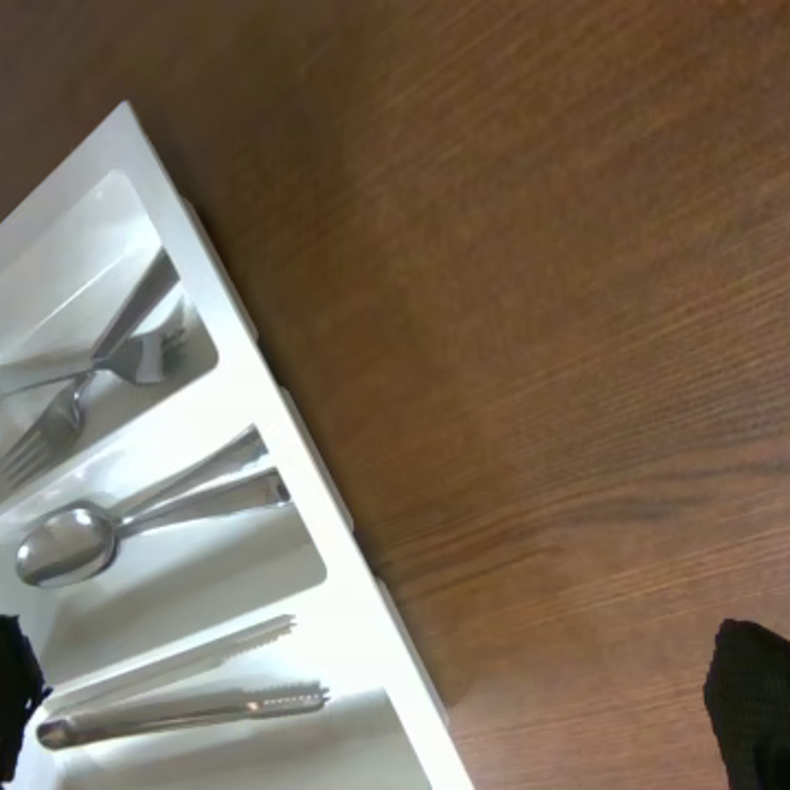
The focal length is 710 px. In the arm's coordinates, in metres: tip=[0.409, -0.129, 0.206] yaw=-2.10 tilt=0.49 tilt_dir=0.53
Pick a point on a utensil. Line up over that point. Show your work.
Utensil: at (71, 731)
Going straight down, the gripper lands at: (593, 389)
Error right in the picture ≈ -0.302 m
Error up in the picture ≈ -0.248 m
Picture right, in the arm's axes = (cos(yaw), sin(yaw)) = (cos(-2.10), sin(-2.10)) = (-0.505, -0.863)
Picture up, in the arm's axes = (-sin(yaw), cos(yaw)) = (0.863, -0.505)
Move = error right * picture right + error up * picture up = -0.302 * (-0.505, -0.863) + (-0.248) * (0.863, -0.505) = (-0.062, 0.386) m
Goal = tip + move = (0.409, -0.129) + (-0.062, 0.386) = (0.347, 0.257) m
Distance to move = sqrt((-0.062)^2 + 0.386^2) = 0.391 m
Lined up to begin with (within 0.02 m)? 0.391 >= 0.02, so no
